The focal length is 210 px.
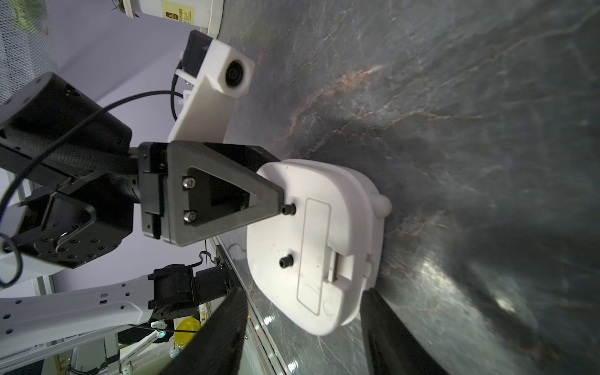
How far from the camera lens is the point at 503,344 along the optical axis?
8.4 centimetres

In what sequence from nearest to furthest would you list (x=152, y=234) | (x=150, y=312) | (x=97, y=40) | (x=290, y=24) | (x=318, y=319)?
(x=318, y=319)
(x=152, y=234)
(x=290, y=24)
(x=150, y=312)
(x=97, y=40)

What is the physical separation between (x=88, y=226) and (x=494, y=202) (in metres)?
0.28

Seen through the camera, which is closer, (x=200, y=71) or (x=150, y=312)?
(x=200, y=71)

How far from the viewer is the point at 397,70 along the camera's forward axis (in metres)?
0.11

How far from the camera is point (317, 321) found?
0.376 ft

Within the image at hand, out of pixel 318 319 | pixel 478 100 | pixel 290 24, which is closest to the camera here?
pixel 478 100

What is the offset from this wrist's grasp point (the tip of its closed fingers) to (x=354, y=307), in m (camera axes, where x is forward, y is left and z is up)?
(0.017, -0.028, -0.012)

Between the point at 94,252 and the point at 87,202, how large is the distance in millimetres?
57

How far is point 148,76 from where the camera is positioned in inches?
21.93

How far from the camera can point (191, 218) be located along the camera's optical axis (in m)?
0.13

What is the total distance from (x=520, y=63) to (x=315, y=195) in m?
0.09

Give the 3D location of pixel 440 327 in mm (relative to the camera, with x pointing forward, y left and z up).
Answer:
(104, -69, -67)

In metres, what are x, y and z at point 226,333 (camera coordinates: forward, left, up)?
(0.073, 0.026, -0.049)

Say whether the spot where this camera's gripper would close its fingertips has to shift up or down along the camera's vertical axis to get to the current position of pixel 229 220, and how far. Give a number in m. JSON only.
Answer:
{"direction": "up", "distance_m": 0.028}

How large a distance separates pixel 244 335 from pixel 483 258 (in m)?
0.11

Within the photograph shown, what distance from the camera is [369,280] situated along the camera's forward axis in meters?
0.12

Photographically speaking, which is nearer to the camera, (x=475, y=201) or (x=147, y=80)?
(x=475, y=201)

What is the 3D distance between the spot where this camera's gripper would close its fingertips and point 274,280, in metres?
0.05

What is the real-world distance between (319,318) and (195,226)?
91mm

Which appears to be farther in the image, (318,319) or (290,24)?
(290,24)

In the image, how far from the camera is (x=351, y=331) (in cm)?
15.7

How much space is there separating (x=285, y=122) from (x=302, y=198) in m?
0.12

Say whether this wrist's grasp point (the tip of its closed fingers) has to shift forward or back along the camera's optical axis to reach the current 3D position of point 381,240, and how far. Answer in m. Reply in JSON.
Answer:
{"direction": "forward", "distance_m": 0.024}

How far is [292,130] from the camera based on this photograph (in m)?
0.21

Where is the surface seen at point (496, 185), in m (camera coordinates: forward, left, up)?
(0.082, -0.077, -0.001)

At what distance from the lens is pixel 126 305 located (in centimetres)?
34.8
